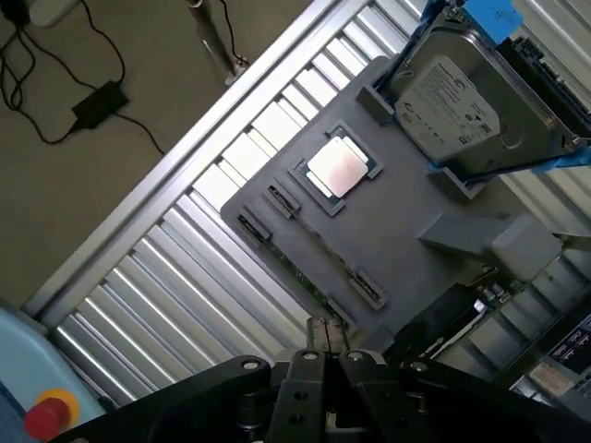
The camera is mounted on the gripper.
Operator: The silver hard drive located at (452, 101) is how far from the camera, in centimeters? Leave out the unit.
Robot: 22.9
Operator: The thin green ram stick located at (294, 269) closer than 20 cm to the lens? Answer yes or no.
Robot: no
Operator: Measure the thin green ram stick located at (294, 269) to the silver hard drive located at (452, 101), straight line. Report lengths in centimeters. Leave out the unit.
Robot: 18.1
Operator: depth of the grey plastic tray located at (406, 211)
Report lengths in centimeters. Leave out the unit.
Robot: 32.7
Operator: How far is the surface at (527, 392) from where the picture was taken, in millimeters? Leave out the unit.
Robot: 320
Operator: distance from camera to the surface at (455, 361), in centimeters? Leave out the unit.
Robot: 34.3
